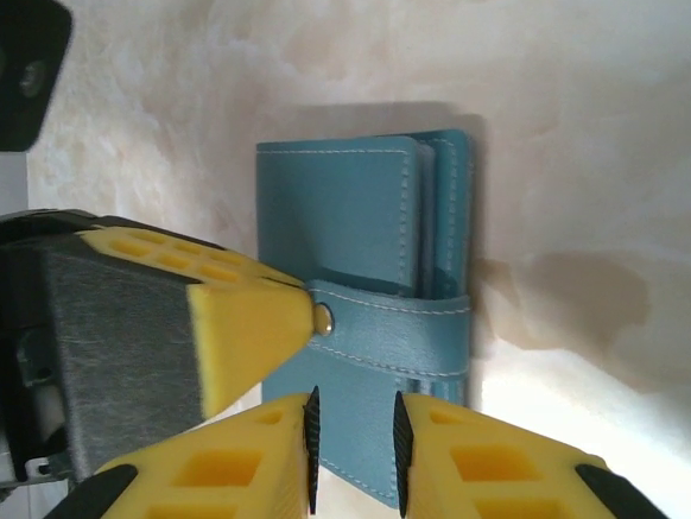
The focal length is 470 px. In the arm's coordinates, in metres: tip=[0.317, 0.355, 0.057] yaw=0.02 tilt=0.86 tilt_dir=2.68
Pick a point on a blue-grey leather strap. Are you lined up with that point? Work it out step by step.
Blue-grey leather strap: at (401, 335)
Going straight down, the gripper lands at: (452, 370)
Error right in the picture ≈ -0.012 m
Error up in the picture ≈ 0.008 m
Picture right, in the arm's axes = (cos(yaw), sin(yaw)) = (cos(0.02), sin(0.02)) = (1.000, 0.020)
Picture up, in the arm's axes = (-sin(yaw), cos(yaw)) = (-0.020, 1.000)
Move = error right × picture right + error up × picture up = -0.012 × (1.000, 0.020) + 0.008 × (-0.020, 1.000) = (-0.012, 0.008) m
Target = tip + move = (0.317, 0.355) + (-0.012, 0.008) = (0.305, 0.363) m
Length of the move = √((-0.012)² + 0.008²) = 0.014 m
Lined up (within 0.02 m)? 0.014 < 0.02, so yes
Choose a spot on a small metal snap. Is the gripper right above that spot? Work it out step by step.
Small metal snap: at (324, 320)
Going straight down, the gripper lands at: (452, 370)
Error right in the picture ≈ -0.038 m
Error up in the picture ≈ 0.008 m
Picture right, in the arm's axes = (cos(yaw), sin(yaw)) = (cos(0.02), sin(0.02)) = (1.000, 0.020)
Picture up, in the arm's axes = (-sin(yaw), cos(yaw)) = (-0.020, 1.000)
Move = error right × picture right + error up × picture up = -0.038 × (1.000, 0.020) + 0.008 × (-0.020, 1.000) = (-0.038, 0.007) m
Target = tip + move = (0.317, 0.355) + (-0.038, 0.007) = (0.279, 0.362) m
Length of the move = √((-0.038)² + 0.007²) = 0.039 m
Lined up (within 0.02 m)? 0.039 ≥ 0.02, so no
